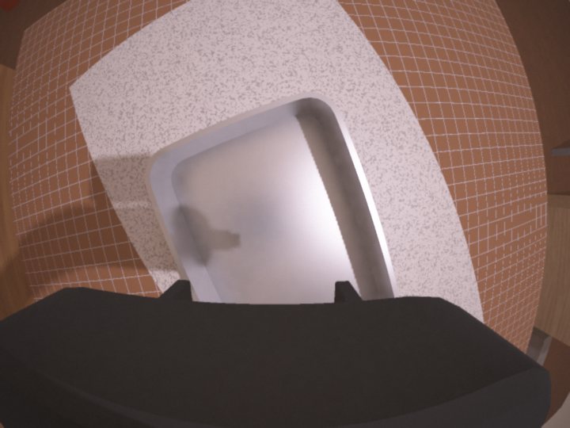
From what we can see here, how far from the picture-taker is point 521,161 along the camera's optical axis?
0.254 meters

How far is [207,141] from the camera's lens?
0.665 feet

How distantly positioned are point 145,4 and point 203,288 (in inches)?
13.35

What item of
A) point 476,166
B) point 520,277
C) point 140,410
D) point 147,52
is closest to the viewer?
point 140,410

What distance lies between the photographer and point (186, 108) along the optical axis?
225mm

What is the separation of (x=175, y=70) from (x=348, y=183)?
209 mm

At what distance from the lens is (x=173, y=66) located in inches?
8.62

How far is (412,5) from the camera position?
225 millimetres

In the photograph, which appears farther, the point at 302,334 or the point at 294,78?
the point at 294,78

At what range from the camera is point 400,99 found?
0.775 feet

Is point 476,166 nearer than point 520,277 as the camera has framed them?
Yes

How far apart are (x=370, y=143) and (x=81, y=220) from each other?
32.8 centimetres

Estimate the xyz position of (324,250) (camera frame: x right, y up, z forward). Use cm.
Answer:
(3.9, -3.5, 24.3)

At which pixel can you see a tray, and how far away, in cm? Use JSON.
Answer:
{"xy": [271, 208], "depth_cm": 23.6}

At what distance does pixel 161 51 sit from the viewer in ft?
0.708

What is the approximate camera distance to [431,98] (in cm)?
23.9

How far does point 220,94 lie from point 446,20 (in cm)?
32.0

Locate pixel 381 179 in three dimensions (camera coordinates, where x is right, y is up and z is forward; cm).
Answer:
(9.7, 3.5, 24.3)
